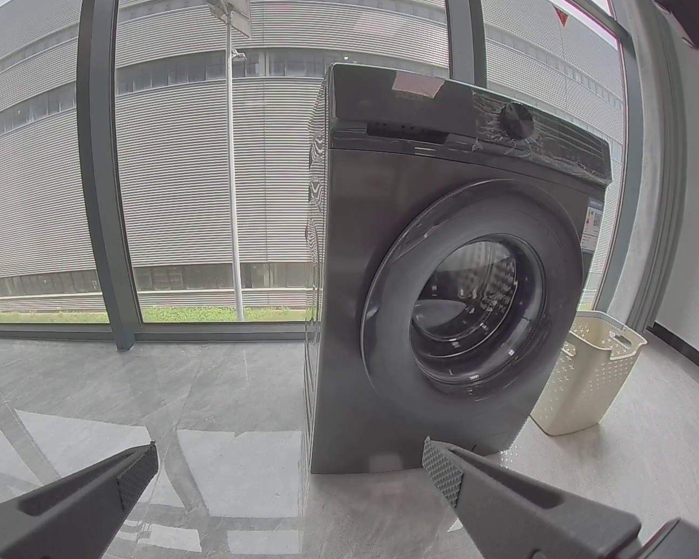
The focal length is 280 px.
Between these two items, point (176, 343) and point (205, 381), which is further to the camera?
point (176, 343)

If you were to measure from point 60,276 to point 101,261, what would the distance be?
0.44 m

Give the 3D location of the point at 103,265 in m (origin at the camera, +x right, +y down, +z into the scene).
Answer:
(-0.955, -0.076, 0.841)

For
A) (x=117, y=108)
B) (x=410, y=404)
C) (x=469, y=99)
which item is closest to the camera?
(x=469, y=99)

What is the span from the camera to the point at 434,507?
559mm

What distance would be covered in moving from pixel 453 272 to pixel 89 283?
1481mm

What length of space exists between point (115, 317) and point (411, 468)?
1237 millimetres

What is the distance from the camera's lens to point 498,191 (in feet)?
1.45

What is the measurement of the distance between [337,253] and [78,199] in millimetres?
1261

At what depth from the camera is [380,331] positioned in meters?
0.48

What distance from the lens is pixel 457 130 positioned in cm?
38.4

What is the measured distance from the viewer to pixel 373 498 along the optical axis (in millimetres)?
570

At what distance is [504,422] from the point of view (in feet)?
2.15

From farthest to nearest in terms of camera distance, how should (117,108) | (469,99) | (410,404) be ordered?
(117,108), (410,404), (469,99)

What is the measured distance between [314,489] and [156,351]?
898 mm

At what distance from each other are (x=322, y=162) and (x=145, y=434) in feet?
2.81

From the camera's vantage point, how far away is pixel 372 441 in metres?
0.58

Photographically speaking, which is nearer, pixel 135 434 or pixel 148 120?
pixel 135 434

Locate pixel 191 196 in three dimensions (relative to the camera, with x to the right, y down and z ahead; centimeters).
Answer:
(-62.4, -35.6, 100.7)

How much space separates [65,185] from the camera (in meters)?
0.81

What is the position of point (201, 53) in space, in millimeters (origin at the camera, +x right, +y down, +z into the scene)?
(-510, -901, 827)

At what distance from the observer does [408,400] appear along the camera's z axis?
0.56 m

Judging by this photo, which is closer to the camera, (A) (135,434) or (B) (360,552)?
(B) (360,552)
